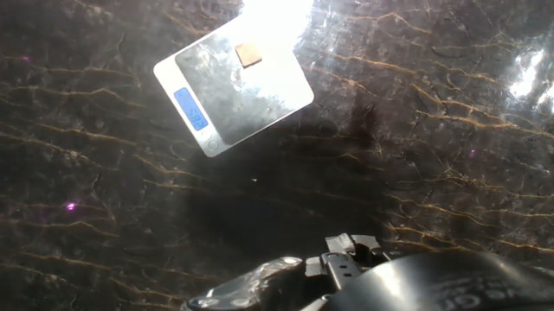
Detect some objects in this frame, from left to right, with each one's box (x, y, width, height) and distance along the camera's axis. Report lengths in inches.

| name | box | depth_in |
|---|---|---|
| silver digital scale | [154, 15, 160, 142] | 15.2 |
| brown square block | [235, 42, 27, 26] | 14.6 |

